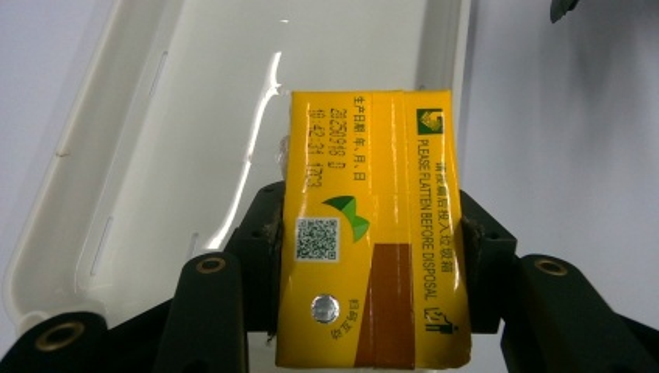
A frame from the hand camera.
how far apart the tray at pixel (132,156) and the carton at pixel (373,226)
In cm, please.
19.2 cm.

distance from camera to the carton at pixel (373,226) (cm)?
7.9 cm.

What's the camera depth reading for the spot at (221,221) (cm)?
20.0 cm.

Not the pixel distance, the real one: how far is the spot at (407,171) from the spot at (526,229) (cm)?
14.8 cm.

